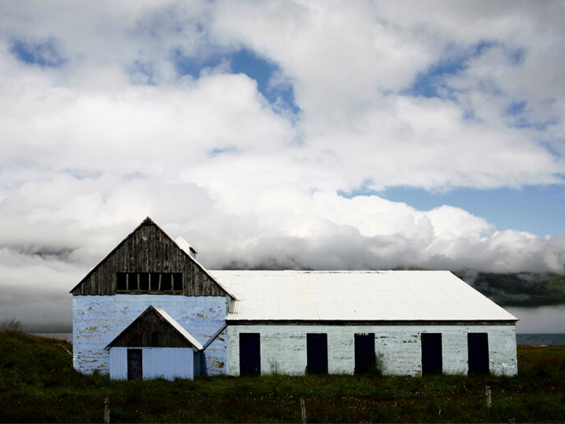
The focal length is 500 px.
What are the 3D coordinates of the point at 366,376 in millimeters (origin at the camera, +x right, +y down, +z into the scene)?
(4855, 9555, 29005)

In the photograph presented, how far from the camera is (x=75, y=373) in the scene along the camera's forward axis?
2934 cm

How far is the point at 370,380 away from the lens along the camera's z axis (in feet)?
90.9

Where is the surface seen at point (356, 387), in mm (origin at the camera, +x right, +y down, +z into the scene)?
(3758, 8884, 25204)

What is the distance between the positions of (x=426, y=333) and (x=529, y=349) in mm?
31621

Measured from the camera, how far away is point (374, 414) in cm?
1866

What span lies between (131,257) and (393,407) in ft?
60.0

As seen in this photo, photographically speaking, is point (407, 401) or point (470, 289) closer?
point (407, 401)

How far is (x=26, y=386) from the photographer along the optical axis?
25.4 meters

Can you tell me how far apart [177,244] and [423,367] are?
16716 millimetres

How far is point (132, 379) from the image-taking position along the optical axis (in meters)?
28.2

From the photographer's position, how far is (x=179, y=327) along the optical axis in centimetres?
3007

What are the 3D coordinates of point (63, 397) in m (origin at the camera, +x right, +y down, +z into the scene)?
(-9.52, 8.08, 22.03)

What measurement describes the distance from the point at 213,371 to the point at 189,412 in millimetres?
11292

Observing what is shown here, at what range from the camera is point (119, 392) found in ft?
77.1

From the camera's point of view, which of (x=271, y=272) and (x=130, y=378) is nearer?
(x=130, y=378)

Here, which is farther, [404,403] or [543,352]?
[543,352]

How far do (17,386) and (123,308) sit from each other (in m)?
6.92

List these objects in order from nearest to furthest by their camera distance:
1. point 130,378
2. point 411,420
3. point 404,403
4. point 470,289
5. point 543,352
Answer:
point 411,420
point 404,403
point 130,378
point 470,289
point 543,352

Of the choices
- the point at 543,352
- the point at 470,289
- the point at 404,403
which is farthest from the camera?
the point at 543,352

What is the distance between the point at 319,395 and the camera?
23.0 metres

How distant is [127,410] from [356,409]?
8873mm

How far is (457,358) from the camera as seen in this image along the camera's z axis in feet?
98.6
